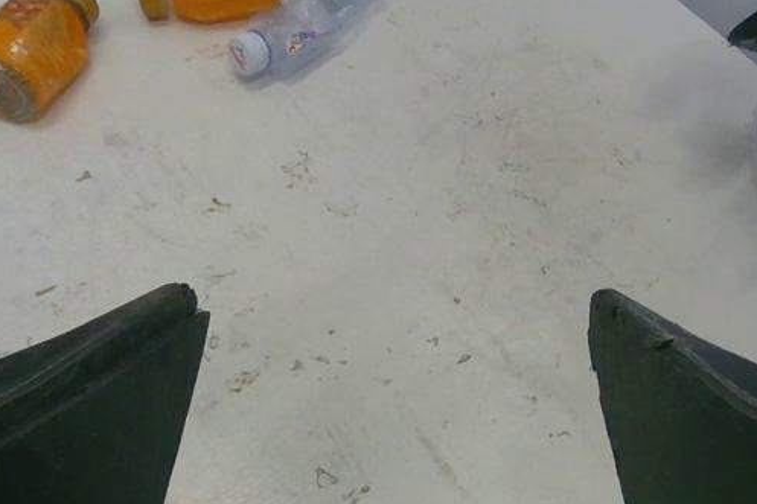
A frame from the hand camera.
Query: State whether the white cap at (249, 47) appears left or right of the gripper.
Result: Left.
Query: fingertips to the white cap at (249, 47), forward component along the tool axis only (cm)?
Result: About 35.1 cm.
